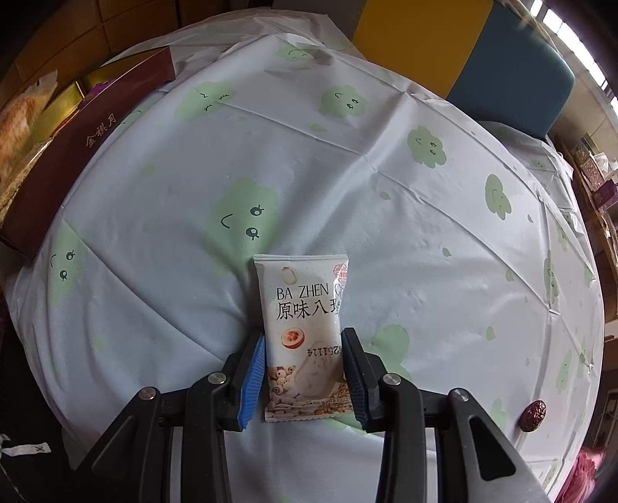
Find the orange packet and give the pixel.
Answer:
(19, 112)

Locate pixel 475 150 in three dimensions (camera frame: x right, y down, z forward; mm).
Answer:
(207, -144, 203)

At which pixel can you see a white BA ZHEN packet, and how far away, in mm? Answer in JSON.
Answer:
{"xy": [305, 310], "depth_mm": 113}

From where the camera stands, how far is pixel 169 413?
0.061m

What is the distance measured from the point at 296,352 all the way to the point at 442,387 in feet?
0.323

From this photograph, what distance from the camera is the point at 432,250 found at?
150 mm

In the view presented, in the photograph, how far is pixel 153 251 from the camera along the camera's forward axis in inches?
4.91

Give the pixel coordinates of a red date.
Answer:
(535,414)

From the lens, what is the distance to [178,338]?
112 millimetres

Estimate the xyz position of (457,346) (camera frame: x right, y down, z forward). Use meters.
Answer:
(0.103, 0.051, 0.129)

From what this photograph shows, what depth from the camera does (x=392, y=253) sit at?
145 mm

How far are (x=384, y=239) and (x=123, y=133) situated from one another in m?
0.242

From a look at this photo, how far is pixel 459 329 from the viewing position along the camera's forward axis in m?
0.134

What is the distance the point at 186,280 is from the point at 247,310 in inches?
1.56

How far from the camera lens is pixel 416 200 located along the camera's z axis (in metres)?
0.162

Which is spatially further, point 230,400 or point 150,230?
point 150,230

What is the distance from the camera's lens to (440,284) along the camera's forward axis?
0.142m

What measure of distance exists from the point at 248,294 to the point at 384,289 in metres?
0.079

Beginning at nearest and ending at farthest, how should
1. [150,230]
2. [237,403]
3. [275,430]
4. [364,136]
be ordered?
[237,403] → [275,430] → [150,230] → [364,136]
